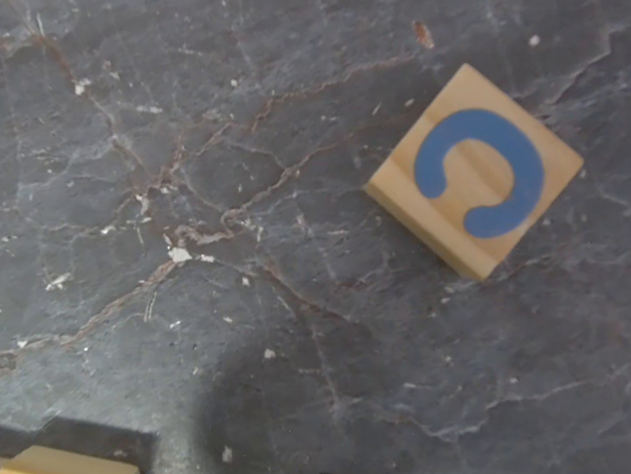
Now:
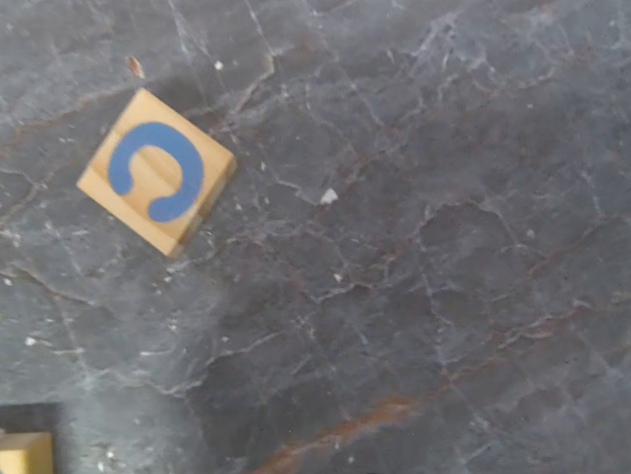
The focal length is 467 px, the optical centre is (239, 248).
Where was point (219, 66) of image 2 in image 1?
[535, 41]
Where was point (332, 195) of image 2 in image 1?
out of view
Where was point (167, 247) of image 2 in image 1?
[486, 269]
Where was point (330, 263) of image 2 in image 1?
out of view
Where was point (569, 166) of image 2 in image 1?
out of view
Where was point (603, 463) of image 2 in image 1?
out of view
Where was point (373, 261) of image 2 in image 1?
out of view
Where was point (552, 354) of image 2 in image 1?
out of view
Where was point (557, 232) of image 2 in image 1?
out of view
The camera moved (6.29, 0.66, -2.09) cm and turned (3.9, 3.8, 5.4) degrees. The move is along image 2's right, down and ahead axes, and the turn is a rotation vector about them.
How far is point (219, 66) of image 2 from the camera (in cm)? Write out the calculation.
In image 1: (535, 41)
Lens distortion: small, but non-square pixels can throw off triangulation
Depth by eye ≈ 13.6 cm
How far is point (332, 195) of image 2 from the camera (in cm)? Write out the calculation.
In image 1: out of view, so can't triangulate
Depth by eye ≈ 13.1 cm
